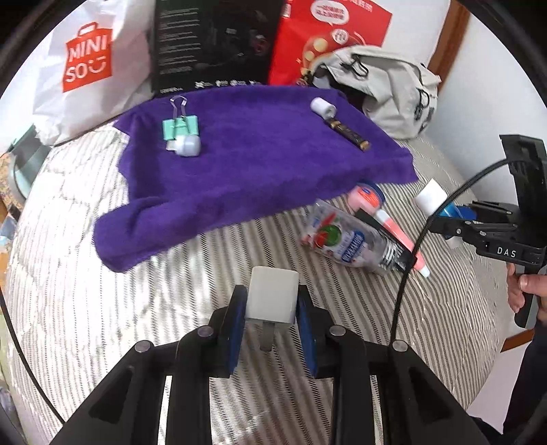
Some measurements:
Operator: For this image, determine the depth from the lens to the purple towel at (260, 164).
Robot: 210 mm
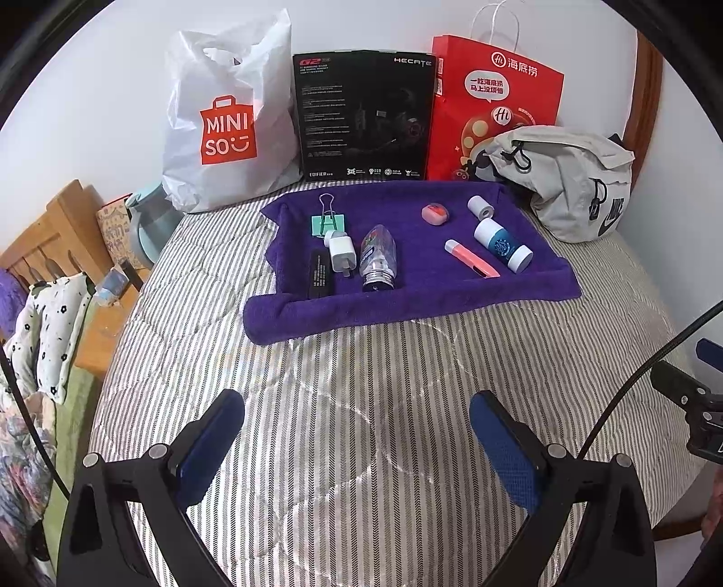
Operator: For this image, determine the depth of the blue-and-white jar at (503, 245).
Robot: 292 mm
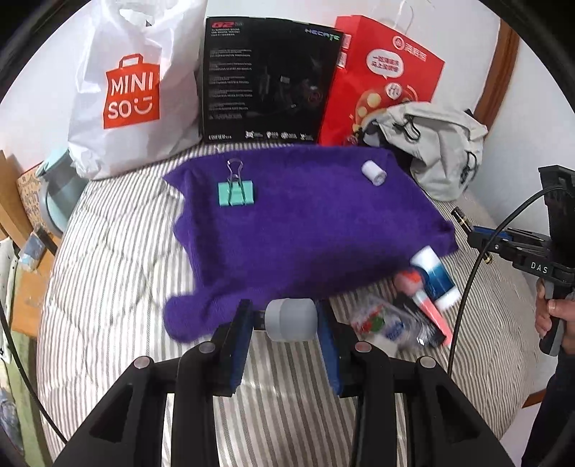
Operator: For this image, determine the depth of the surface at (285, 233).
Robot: 244 mm
